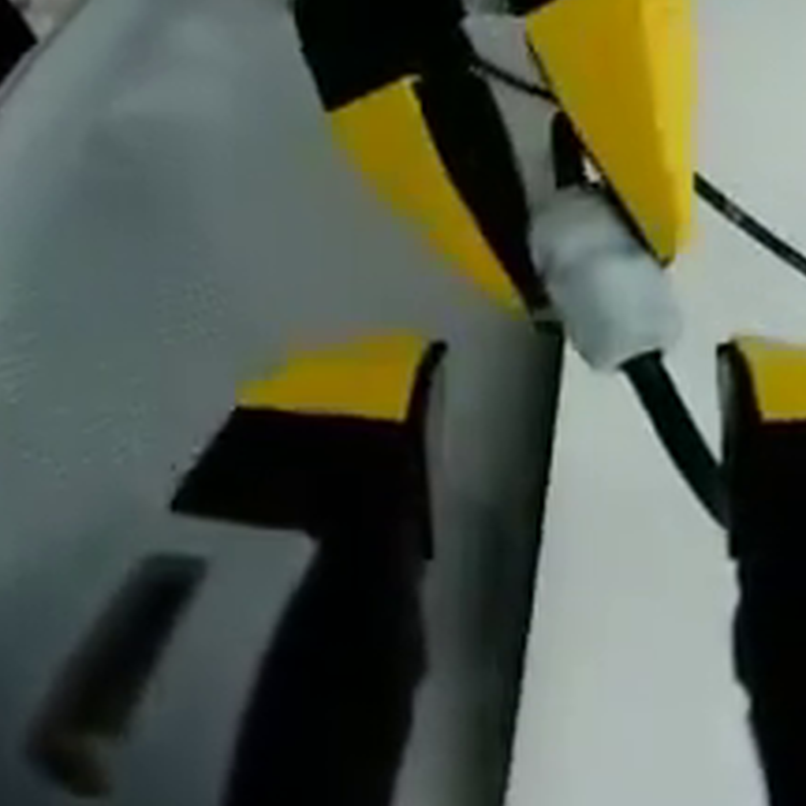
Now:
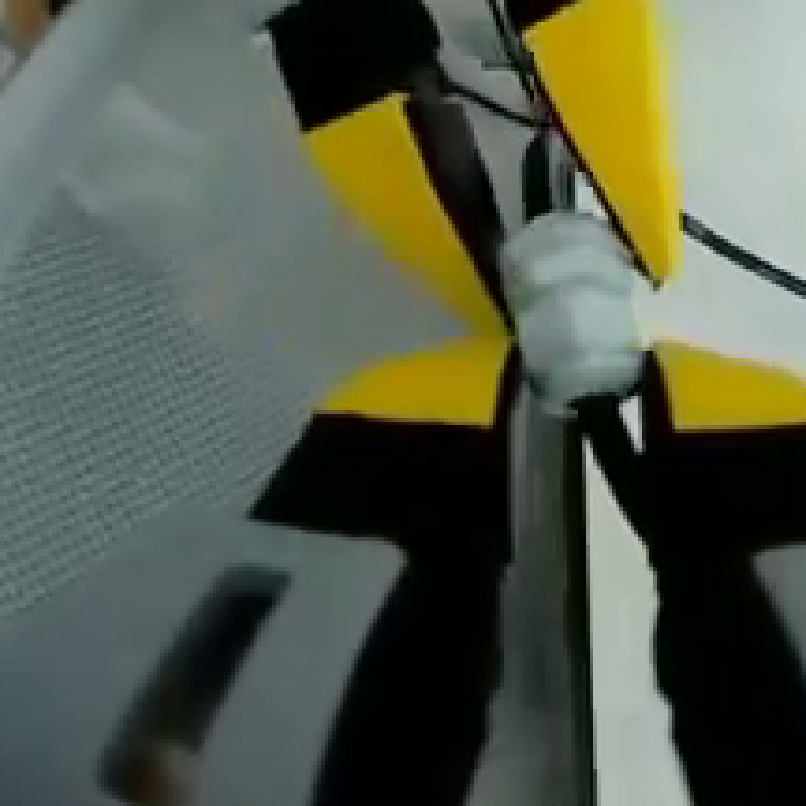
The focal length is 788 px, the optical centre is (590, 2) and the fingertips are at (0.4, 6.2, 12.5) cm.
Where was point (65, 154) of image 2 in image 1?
[106, 108]
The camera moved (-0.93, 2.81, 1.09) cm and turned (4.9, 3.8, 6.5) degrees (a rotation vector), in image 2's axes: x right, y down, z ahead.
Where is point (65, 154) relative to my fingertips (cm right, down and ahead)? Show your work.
In image 1: (106, 108)
Lens distortion: large, but it mostly cancels out here
Corrected for the turn = (106, 108) rotated by (-4.9, -3.8, -6.5) degrees = (41, 245)
Shift in y = 245 - 154 = 91 px
Pixels from centre = 245 - 2 = 243 px
Depth = (focal length × move down - pixels from centre × move ahead) / shift = (788 × 2.81 - 243 × 1.09) / 91 = (2214.28 - 264.87) / 91 = 1949.41 / 91 = 21.4 cm
Right of the camera ≈ -17.3 cm
Down from the camera ≈ 5.0 cm
From the fingertips = (right, down, depth) - fingertips = (-17.3, 5.0, 21.4) - (0.4, 6.2, 12.5) = (-17.7, -1.2, 8.9) cm
Would closing now pinch that exact spot? no
